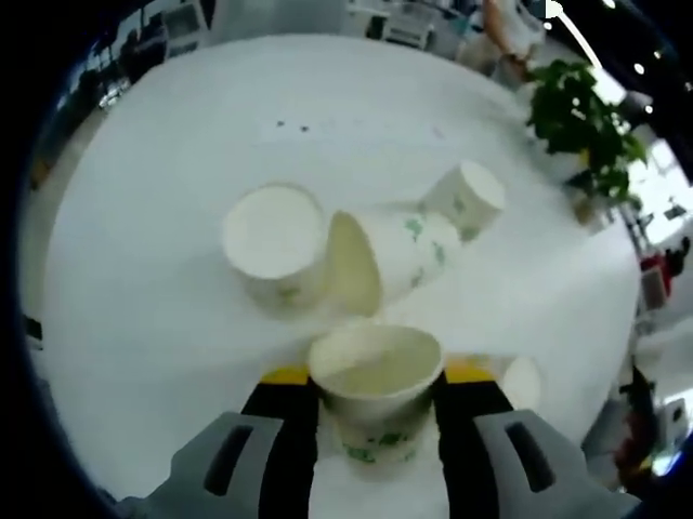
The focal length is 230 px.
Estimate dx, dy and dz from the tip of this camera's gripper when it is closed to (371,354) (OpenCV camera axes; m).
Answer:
(0.003, -0.006, -0.014)

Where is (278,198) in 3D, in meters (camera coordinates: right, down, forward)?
(-0.047, -0.034, 0.107)

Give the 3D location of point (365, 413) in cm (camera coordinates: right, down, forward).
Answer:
(-0.2, 6.0, 8.0)

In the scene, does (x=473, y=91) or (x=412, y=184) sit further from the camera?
(x=473, y=91)

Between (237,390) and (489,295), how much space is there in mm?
252

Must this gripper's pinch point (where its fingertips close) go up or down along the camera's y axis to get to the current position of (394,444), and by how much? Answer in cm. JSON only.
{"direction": "down", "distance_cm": 3.7}

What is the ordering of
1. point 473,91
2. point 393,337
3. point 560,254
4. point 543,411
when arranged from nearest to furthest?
point 393,337
point 543,411
point 560,254
point 473,91

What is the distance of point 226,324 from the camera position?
149 mm

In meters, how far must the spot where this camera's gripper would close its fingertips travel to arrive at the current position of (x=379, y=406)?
0.046

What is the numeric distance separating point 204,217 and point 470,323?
274 mm

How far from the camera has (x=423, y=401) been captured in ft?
0.286

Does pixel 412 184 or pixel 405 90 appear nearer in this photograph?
pixel 412 184

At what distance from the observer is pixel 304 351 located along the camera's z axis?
0.522 ft

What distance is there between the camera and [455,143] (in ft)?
1.033

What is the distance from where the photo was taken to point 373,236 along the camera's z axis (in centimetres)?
12.5

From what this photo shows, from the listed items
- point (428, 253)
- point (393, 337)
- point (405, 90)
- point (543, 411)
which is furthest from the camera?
point (405, 90)

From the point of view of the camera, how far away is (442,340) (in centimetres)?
19.1

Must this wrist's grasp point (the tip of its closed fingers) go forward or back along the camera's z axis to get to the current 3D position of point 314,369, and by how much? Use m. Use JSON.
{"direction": "back", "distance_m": 0.028}

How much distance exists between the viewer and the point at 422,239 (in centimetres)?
14.8

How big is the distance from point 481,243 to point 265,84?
1.352 ft

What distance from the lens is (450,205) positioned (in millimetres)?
168

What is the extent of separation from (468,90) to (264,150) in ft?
2.021

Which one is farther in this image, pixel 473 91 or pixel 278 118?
pixel 473 91

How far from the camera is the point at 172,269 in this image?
0.146 m

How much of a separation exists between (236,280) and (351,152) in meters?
0.184

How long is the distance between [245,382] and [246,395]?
10mm

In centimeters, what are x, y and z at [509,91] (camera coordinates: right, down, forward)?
(67.0, -84.7, 72.0)
